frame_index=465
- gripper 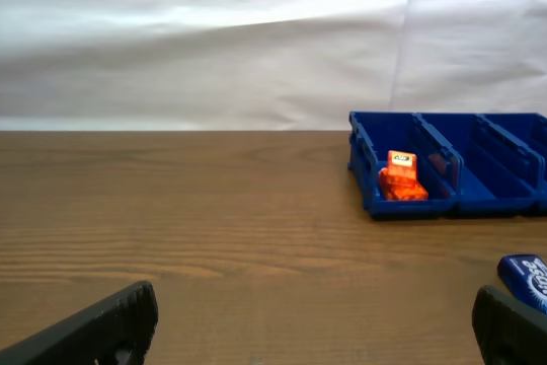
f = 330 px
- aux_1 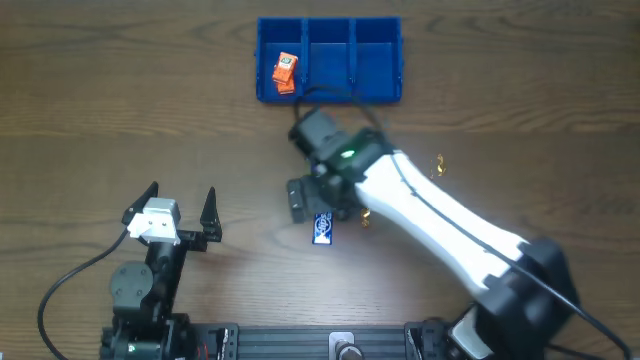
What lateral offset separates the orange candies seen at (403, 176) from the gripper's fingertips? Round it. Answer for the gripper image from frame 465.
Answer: Right by 0.10 metres
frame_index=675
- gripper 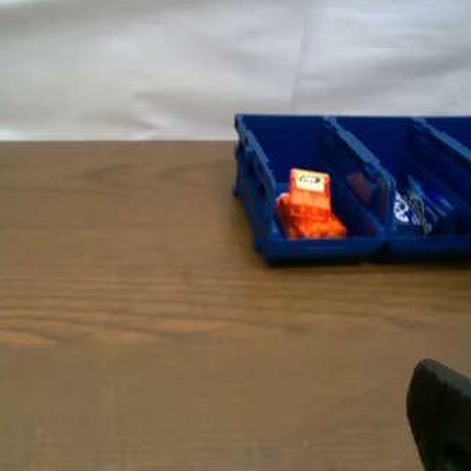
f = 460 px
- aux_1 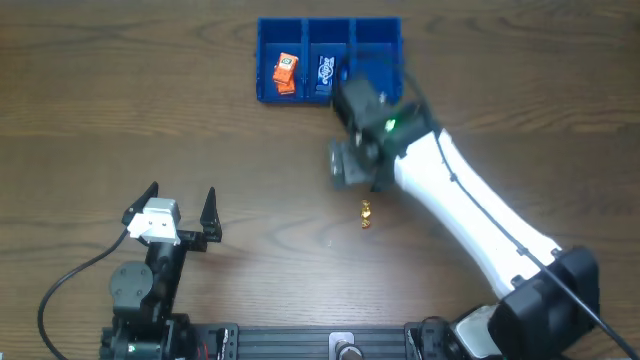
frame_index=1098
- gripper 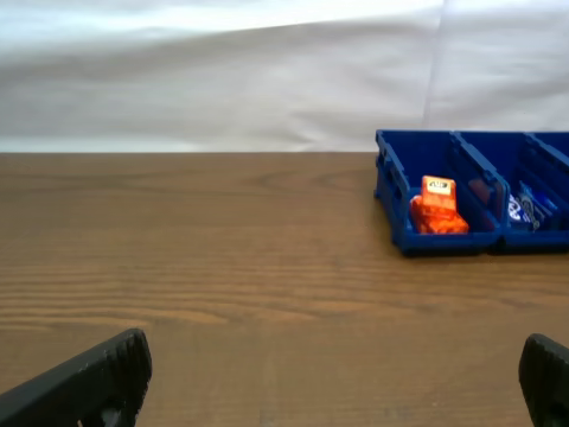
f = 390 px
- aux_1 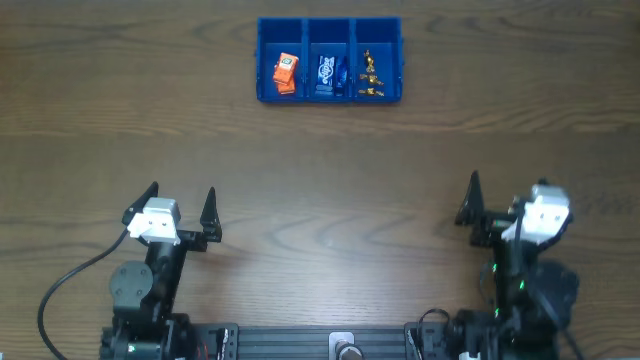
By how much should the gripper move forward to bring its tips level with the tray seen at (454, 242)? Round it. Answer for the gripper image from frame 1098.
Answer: 0.26 metres
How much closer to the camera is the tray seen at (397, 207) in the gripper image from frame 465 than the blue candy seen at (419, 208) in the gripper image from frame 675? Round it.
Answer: 0.06 metres
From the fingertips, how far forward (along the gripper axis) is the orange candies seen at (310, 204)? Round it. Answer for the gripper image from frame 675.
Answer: 0.30 metres
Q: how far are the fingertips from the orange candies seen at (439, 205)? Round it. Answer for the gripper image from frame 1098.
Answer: 0.33 metres
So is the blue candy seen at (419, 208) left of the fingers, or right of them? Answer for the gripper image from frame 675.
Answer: Right
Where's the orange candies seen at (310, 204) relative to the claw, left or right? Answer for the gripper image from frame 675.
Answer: Right
